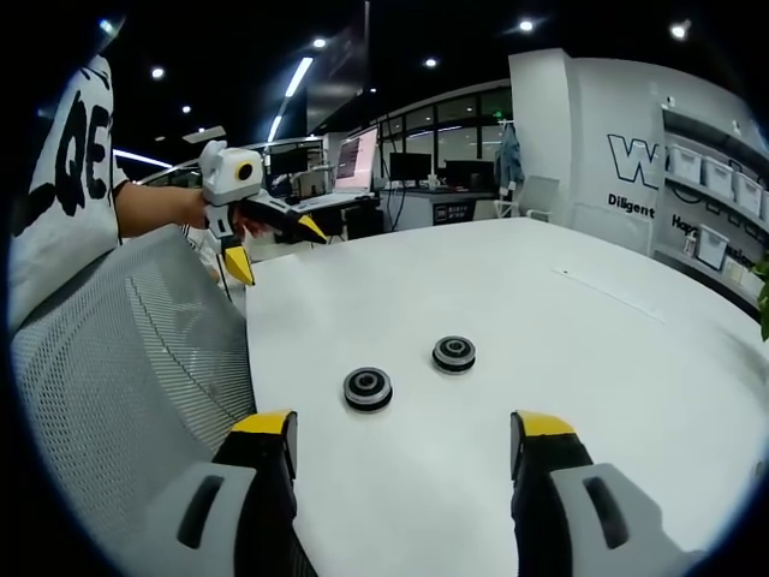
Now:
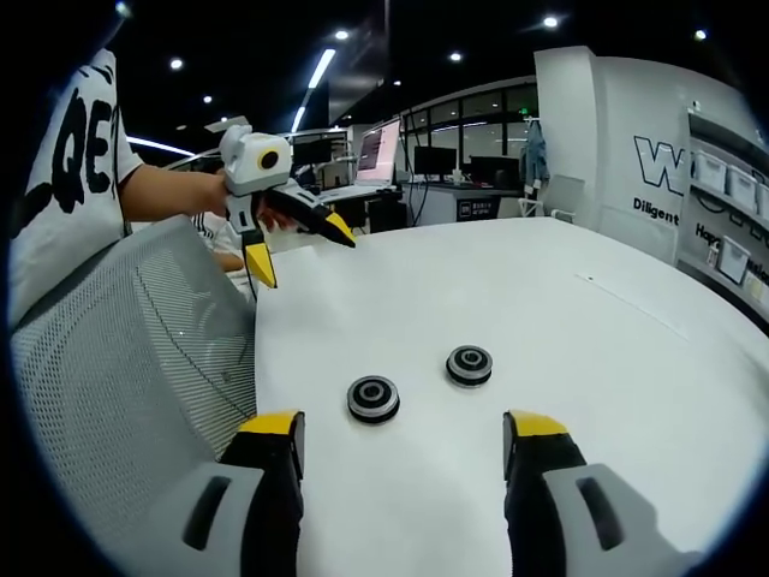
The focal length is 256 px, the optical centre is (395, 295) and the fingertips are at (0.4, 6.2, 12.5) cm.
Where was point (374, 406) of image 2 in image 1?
[369, 394]
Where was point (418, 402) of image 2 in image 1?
[409, 389]
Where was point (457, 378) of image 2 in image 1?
[443, 365]
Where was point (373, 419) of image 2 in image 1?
[368, 407]
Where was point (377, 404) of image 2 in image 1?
[372, 392]
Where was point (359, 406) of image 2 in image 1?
[355, 395]
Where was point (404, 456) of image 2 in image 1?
[400, 439]
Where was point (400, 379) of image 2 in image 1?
[391, 369]
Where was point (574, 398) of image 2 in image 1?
[557, 381]
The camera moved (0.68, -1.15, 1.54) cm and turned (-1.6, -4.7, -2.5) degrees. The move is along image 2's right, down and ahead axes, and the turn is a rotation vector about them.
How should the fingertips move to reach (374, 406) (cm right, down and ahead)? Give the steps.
Same point in image 1: (369, 394)
Lens distortion: too large to triangulate
Estimated depth: about 18.3 cm
Right of the camera: about -1.7 cm
Down from the camera: about 8.5 cm
Offset = (right, down, depth) - fingertips = (-1.7, 8.5, 18.3) - (0.4, 6.2, 12.5) = (-2.1, 2.3, 5.8) cm
Between the fingers? no
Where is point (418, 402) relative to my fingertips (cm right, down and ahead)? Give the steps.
Same point in image 1: (409, 389)
Lens distortion: too large to triangulate
Estimated depth: about 20.7 cm
Right of the camera: about 2.0 cm
Down from the camera: about 9.2 cm
Offset = (right, down, depth) - fingertips = (2.0, 9.2, 20.7) - (0.4, 6.2, 12.5) = (1.6, 3.0, 8.2) cm
Between the fingers? no
